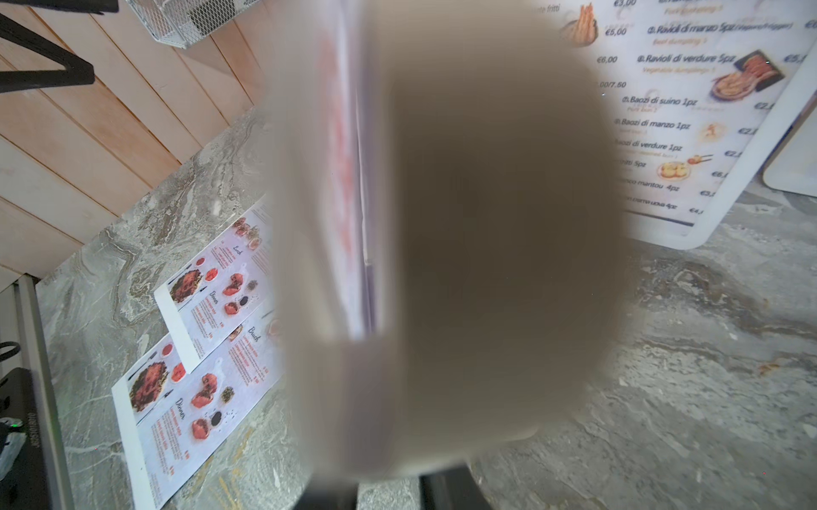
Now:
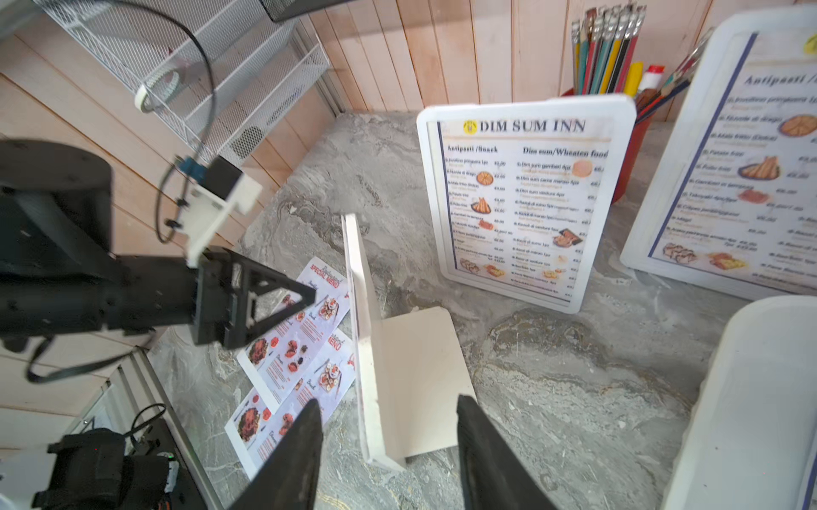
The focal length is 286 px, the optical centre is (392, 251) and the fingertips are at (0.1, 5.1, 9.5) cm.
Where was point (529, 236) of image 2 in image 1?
[659, 88]
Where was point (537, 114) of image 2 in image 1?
out of view
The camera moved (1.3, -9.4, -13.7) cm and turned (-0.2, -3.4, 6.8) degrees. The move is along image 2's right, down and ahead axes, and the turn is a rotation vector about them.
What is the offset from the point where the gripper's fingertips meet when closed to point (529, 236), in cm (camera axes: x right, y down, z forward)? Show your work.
Same point in image 1: (659, 88)
Lens distortion: small
With the camera's turn undone = (659, 88) rotated by (0.2, 3.4, -6.8) degrees = (670, 44)
Parallax in y = 44 - 236 = -192 px
Pixels from centre = 44 - 251 = -207 px
Depth = (focal length × move down - pixels from centre × move ahead) / parallax = (286 × (-9.4) - (-207) × (-13.7)) / (-192) = (-2688.4 - 2835.9) / (-192) = -5524.3 / (-192) = 28.8 cm
Right of the camera ≈ 13.9 cm
Down from the camera ≈ -1.4 cm
Offset = (right, down, depth) - fingertips = (13.9, -1.4, 28.8) - (0.1, 5.1, 9.5) = (13.8, -6.5, 19.3) cm
Between the fingers? no
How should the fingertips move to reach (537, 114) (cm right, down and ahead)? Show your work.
Same point in image 1: out of view, so can't triangulate
Depth by eye ≈ 21.9 cm
Right of the camera ≈ 11.2 cm
Down from the camera ≈ -9.9 cm
Offset = (right, down, depth) - fingertips = (11.2, -9.9, 21.9) - (0.1, 5.1, 9.5) = (11.1, -15.0, 12.4) cm
Between the fingers? no
